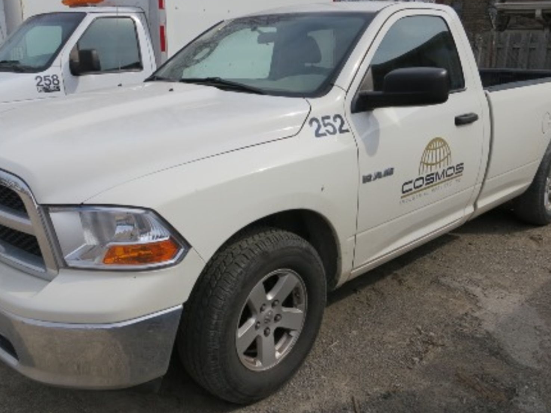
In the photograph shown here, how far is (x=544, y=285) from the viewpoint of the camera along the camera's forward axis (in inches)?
165

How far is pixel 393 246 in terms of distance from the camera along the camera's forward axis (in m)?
3.51

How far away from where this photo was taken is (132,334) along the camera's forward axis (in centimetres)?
223

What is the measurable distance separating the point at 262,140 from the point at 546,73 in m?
4.29

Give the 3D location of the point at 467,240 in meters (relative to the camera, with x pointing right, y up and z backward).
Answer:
(1.62, -0.28, -5.05)

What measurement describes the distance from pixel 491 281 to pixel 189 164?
8.86 feet

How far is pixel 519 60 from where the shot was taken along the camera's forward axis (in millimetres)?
11477

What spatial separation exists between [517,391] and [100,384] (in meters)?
1.99

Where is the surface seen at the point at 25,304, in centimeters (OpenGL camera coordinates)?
(-93, -36, -222)

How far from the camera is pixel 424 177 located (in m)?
3.52

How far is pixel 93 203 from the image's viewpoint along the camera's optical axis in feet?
7.26

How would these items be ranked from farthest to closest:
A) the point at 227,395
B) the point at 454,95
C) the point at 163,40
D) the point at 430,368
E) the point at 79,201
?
the point at 163,40
the point at 454,95
the point at 430,368
the point at 227,395
the point at 79,201

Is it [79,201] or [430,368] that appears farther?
[430,368]

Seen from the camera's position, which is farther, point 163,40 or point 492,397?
point 163,40

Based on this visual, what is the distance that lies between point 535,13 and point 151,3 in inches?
439

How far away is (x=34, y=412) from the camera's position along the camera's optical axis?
9.15ft

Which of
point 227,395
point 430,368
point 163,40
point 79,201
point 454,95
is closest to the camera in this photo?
point 79,201

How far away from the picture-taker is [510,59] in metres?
11.7

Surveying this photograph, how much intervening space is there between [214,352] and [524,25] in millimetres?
23766

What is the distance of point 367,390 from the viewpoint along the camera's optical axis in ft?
9.75

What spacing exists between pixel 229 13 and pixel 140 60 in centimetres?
170

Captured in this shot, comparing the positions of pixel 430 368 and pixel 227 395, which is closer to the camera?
pixel 227 395

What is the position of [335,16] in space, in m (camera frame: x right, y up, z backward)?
(0.36, 1.15, -3.56)
